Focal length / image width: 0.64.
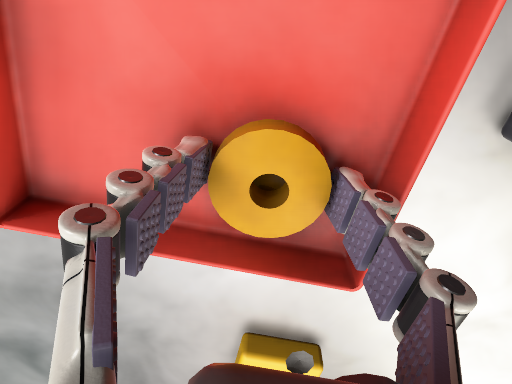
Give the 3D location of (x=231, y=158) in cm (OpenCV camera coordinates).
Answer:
(-1.1, -1.4, 14.2)

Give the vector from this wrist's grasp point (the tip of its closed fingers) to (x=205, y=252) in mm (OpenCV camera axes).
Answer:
(-31, 33, 16)

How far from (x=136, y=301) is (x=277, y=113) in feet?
0.502

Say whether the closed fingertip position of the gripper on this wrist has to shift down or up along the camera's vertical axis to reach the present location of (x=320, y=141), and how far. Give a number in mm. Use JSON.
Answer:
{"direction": "up", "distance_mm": 21}

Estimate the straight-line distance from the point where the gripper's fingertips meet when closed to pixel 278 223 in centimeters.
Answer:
1.9

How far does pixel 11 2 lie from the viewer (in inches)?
5.15

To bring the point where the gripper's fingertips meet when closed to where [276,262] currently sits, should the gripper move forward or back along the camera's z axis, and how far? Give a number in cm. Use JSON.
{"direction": "forward", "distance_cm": 2.0}

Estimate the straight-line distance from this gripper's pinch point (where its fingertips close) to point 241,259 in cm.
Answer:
4.2

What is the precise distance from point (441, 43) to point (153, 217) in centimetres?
12.8

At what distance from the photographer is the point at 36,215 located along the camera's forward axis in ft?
0.536

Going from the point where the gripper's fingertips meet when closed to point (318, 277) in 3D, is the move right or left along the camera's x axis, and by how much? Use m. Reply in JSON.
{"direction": "right", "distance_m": 0.026}

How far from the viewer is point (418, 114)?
0.138 meters

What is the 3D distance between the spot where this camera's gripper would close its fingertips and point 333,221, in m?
0.034

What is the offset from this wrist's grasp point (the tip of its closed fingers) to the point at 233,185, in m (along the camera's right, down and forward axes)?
(-0.016, 0.000, -0.003)

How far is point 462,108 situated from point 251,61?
9.6cm

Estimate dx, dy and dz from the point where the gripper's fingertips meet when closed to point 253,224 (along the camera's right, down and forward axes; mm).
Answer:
(-7, 18, 8)

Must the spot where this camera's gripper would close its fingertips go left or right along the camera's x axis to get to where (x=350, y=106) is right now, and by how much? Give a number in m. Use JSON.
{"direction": "right", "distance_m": 0.036}

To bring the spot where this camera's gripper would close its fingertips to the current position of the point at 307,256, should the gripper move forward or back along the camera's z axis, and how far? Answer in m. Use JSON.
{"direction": "forward", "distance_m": 0.030}

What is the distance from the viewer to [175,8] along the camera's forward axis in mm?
130

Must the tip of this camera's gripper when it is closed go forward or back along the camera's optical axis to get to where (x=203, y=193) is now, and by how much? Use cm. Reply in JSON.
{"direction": "forward", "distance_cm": 2.1}
